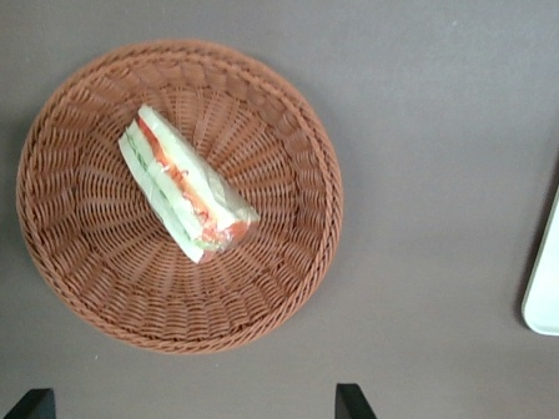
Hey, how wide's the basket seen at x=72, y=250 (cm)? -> 28.9
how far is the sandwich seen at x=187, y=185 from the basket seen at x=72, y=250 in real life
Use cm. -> 16.4
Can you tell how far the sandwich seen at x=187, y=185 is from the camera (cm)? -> 38.4
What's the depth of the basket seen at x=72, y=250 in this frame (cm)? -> 47.1
